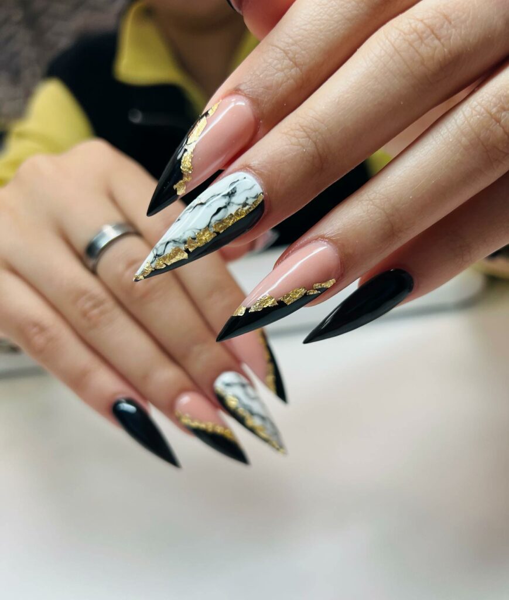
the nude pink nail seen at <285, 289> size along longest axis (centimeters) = 3
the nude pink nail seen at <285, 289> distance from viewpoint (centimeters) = 15
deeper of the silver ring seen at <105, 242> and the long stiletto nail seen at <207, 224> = silver ring
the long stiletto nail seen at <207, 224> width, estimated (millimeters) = 11
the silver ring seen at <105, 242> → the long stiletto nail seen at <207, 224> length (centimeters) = 8
